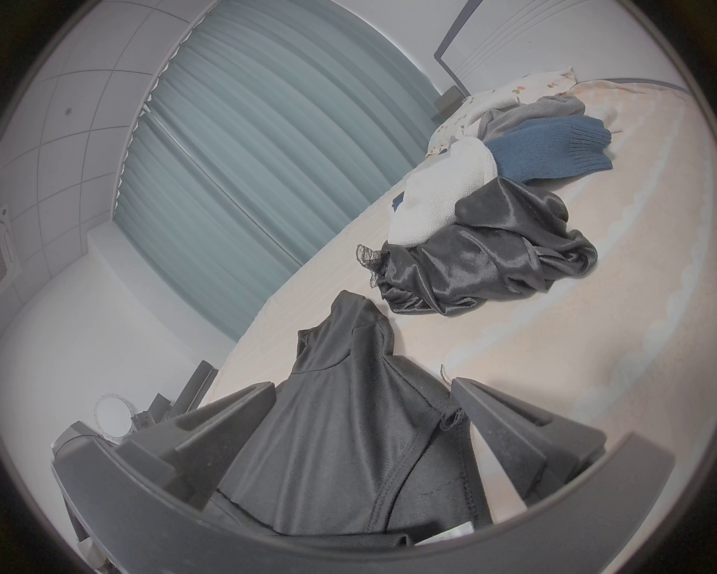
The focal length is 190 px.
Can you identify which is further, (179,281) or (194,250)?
(179,281)

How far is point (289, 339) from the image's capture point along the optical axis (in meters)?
0.44

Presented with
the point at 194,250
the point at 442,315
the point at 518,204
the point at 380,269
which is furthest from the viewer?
the point at 194,250

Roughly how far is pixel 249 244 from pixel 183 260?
2.924 feet

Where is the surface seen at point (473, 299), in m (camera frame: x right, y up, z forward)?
(0.098, -0.011, 0.148)

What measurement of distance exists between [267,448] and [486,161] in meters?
0.43

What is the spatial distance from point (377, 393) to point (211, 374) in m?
2.47

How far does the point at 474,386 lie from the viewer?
74mm

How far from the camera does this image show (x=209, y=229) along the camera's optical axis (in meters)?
1.45

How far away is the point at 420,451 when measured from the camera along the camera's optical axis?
0.10 m

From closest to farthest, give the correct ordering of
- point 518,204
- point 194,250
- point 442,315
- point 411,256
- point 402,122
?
1. point 518,204
2. point 442,315
3. point 411,256
4. point 402,122
5. point 194,250

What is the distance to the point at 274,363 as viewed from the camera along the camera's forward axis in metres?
0.41

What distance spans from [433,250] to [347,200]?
1.36 meters

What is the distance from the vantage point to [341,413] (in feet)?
0.54

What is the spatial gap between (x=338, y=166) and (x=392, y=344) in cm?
142.4

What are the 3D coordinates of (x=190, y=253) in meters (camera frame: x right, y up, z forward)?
(-1.697, 0.337, 1.562)

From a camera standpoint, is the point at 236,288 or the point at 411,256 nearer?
the point at 411,256

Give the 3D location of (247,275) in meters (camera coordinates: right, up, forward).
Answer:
(-1.075, 0.113, 1.717)

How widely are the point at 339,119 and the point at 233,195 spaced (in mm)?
1006

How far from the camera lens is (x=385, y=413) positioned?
0.446ft

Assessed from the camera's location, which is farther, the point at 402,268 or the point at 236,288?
the point at 236,288

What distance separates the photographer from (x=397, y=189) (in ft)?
2.64

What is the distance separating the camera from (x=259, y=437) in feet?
0.73
